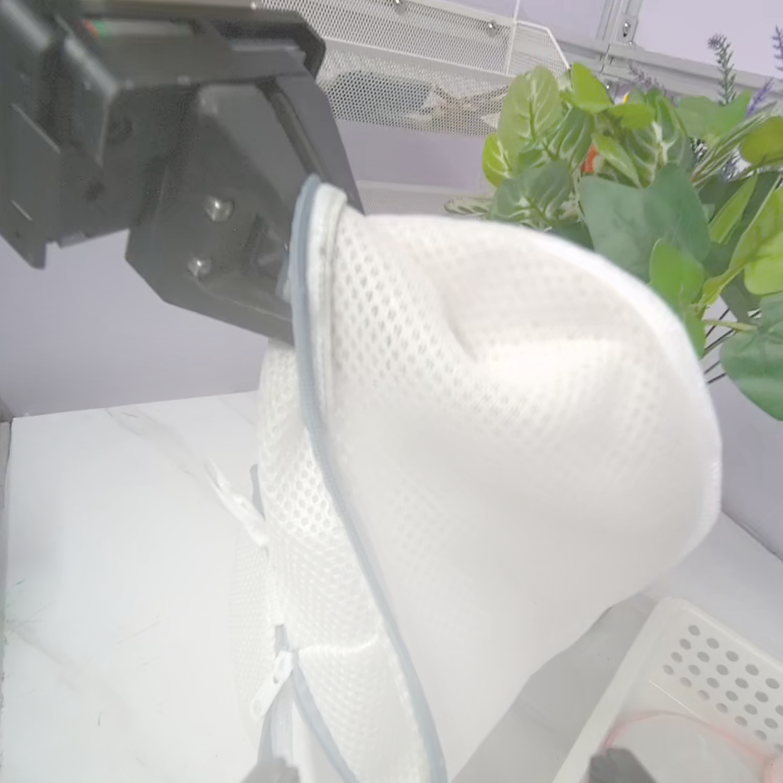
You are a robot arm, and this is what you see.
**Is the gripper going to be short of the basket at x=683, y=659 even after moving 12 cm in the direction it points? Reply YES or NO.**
YES

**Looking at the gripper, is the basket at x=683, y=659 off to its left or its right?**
Right, no doubt.

